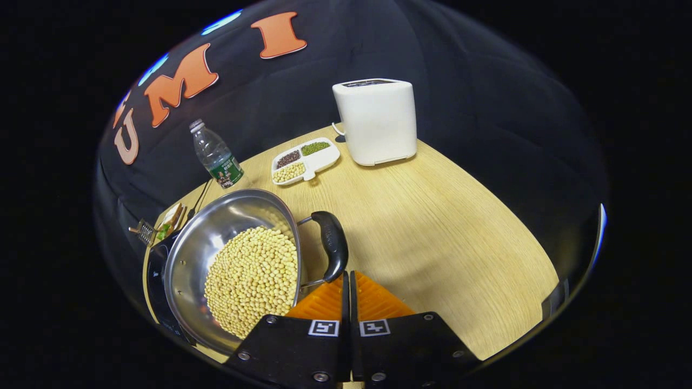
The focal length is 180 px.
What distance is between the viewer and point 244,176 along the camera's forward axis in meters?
0.313

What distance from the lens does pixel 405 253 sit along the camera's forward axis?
0.588ft

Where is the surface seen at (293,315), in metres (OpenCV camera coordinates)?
(-0.030, 0.076, 0.074)

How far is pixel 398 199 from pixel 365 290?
0.165 m

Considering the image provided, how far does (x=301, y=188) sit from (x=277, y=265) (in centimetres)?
16.6

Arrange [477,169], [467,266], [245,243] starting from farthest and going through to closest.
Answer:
[477,169]
[245,243]
[467,266]

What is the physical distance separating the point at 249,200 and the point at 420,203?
0.252 m

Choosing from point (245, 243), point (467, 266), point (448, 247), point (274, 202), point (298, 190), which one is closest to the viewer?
point (467, 266)

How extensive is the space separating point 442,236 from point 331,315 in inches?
6.45

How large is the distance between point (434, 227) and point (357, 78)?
0.635m

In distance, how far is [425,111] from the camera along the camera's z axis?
591 mm

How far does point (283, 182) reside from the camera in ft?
1.029

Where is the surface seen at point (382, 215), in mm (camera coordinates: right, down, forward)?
(48, 24, 227)

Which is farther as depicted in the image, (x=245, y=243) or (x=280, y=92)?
(x=280, y=92)

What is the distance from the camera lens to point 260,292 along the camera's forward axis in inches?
6.67

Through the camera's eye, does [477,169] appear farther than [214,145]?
Yes

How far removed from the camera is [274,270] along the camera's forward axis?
0.631 feet

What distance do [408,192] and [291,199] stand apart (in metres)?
0.196

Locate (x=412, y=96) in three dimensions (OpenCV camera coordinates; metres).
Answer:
(0.103, -0.181, 0.207)

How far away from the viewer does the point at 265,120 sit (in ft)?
1.675

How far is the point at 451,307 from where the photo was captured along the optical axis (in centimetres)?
11.6

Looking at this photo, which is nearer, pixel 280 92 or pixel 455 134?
pixel 280 92

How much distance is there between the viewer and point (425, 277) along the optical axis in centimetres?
15.2
